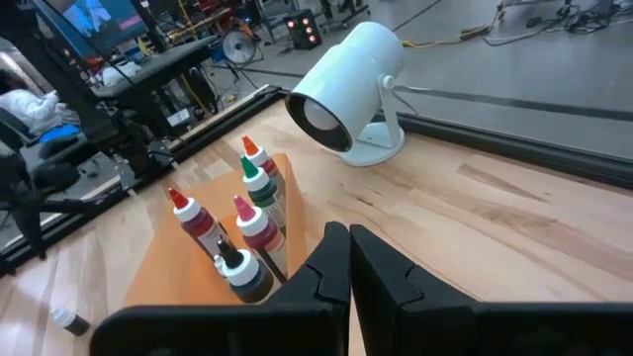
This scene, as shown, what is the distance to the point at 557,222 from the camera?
0.973ft

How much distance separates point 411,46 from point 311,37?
1.501 metres

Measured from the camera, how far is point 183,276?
0.417 meters

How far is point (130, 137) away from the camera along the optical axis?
2.216ft

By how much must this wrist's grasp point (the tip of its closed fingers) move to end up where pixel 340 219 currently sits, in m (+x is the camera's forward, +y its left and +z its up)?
(0.298, -0.018, -0.028)

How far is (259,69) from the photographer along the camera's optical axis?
4479mm

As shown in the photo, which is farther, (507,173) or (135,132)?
(135,132)

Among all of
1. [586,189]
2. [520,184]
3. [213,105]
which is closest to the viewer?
[586,189]

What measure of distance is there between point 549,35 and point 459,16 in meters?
1.212

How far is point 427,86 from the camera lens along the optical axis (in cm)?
256.2

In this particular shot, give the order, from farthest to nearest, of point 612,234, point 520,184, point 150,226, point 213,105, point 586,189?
point 213,105
point 150,226
point 520,184
point 586,189
point 612,234

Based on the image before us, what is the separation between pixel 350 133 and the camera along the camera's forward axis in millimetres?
398

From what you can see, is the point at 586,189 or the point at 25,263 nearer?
the point at 586,189

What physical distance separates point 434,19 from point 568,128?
259.1cm

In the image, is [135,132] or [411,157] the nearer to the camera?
[411,157]

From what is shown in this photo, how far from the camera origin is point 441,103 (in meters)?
2.295

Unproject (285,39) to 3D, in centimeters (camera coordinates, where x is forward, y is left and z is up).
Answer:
(498.2, 50.8, 222.1)

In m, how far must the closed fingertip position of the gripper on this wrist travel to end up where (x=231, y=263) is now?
0.170

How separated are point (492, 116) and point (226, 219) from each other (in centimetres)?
196.4

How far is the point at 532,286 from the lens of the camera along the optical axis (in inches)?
10.34

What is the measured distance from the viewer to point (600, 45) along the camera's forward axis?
2.121 metres

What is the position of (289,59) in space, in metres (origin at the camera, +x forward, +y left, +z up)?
(4.301, 0.385, 1.637)

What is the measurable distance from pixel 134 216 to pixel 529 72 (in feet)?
8.312

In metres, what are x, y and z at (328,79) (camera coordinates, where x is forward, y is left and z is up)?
(0.387, -0.013, 0.123)

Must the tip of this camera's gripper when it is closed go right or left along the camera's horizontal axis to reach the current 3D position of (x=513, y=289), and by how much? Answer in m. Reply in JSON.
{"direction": "right", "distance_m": 0.153}

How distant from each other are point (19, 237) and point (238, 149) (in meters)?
0.562

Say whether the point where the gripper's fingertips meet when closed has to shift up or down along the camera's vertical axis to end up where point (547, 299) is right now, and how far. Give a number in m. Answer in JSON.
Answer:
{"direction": "down", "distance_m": 0.074}
